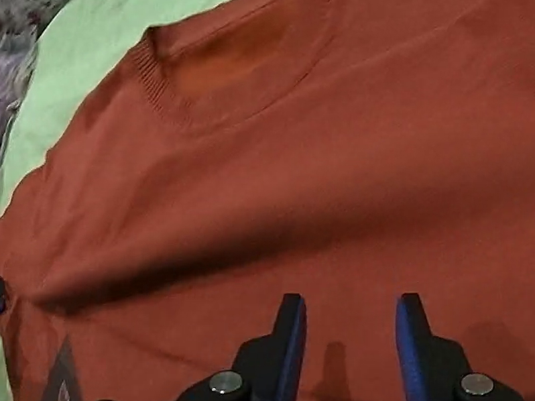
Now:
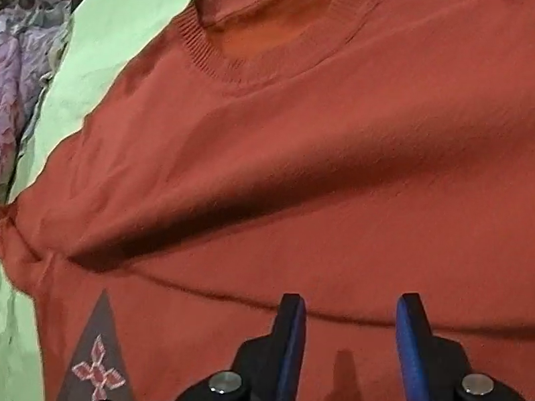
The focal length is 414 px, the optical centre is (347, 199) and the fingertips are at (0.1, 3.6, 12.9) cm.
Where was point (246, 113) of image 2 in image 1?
[198, 157]
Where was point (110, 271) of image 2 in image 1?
[71, 318]
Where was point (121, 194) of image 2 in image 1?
[79, 238]
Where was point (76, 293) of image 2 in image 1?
[40, 336]
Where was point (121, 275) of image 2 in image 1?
[81, 323]
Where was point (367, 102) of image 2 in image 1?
[319, 152]
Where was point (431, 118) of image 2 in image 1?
[388, 171]
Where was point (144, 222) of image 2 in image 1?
[98, 274]
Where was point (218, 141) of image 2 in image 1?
[170, 187]
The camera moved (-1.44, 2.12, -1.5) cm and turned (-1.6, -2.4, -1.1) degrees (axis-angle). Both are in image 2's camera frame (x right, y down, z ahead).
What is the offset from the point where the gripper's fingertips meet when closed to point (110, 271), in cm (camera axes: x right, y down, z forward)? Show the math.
In image 1: (71, 318)
Lens distortion: too large to triangulate
Depth by eye ≈ 26.2 cm
Right of the camera ≈ -17.2 cm
Down from the camera ≈ 5.3 cm
Offset = (right, down, depth) - fingertips = (-17.2, 5.3, 26.2) - (0.1, 3.6, 12.9) = (-17.3, 1.7, 13.3) cm
Would closing now pinch that exact spot? no
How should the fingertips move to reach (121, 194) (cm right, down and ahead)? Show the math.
In image 1: (79, 238)
Lens distortion: too large to triangulate
Depth by eye ≈ 26.6 cm
Right of the camera ≈ -16.2 cm
Down from the camera ≈ -0.4 cm
Offset = (right, down, depth) - fingertips = (-16.2, -0.4, 26.6) - (0.1, 3.6, 12.9) = (-16.3, -4.0, 13.7) cm
Would closing now pinch that exact spot? no
